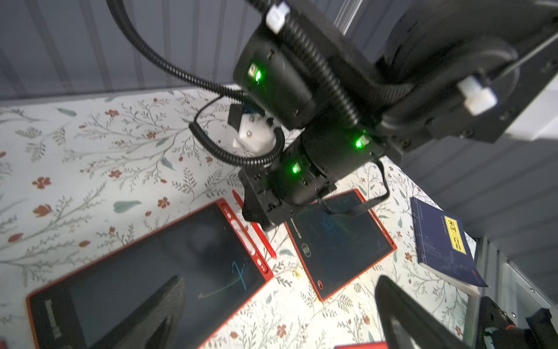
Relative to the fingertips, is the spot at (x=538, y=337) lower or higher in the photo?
The spot at (x=538, y=337) is lower in the photo.
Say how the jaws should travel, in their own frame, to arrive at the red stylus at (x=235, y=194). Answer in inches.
It's 3.0 in to the left, 3.9 in down and 9.0 in forward.
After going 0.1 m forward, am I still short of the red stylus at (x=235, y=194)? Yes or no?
Yes
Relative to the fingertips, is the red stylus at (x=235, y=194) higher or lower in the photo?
The red stylus at (x=235, y=194) is higher in the photo.
